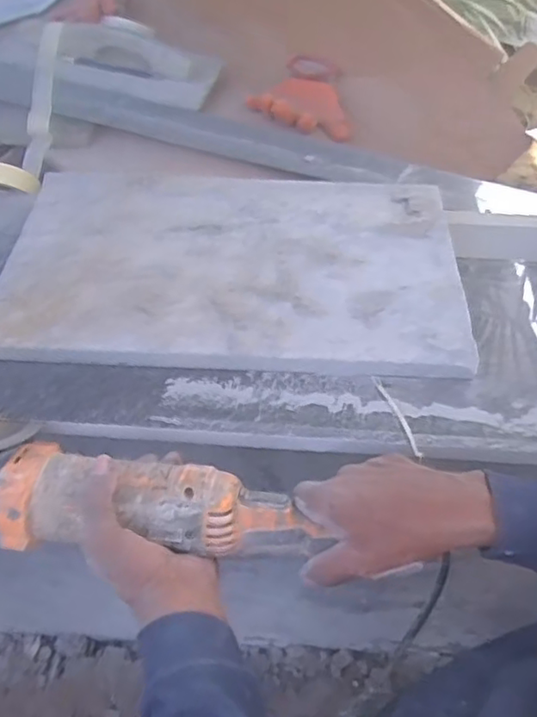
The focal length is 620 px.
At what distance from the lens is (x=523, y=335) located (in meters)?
0.557

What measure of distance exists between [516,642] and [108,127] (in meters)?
0.671

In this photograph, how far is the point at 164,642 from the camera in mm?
396

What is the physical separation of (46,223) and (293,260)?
0.818 ft

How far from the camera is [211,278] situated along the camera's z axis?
0.563 m

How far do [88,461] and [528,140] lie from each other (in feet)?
2.431

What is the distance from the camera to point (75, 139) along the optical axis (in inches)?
29.04

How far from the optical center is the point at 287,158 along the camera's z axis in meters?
0.753

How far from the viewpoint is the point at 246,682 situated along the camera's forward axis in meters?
0.383

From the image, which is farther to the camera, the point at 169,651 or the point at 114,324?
the point at 114,324

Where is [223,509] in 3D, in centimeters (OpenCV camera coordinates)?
(-3.3, 10.8, 45.0)

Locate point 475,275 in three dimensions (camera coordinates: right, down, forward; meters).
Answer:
(0.204, -0.082, 0.605)

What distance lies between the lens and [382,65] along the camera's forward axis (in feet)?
2.758

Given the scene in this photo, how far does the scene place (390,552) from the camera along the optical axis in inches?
16.05

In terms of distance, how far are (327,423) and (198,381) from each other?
0.113 metres

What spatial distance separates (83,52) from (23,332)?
1.617ft

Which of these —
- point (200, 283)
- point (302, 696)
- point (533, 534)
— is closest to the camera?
point (533, 534)

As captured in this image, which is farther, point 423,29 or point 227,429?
point 423,29

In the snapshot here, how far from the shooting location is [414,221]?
0.618 metres

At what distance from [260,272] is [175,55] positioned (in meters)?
0.424

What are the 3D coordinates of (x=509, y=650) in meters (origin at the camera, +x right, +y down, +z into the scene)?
(0.154, 0.185, 0.404)

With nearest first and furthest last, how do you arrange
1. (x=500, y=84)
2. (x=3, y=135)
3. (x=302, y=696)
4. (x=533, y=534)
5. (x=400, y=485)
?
(x=533, y=534) → (x=400, y=485) → (x=3, y=135) → (x=500, y=84) → (x=302, y=696)
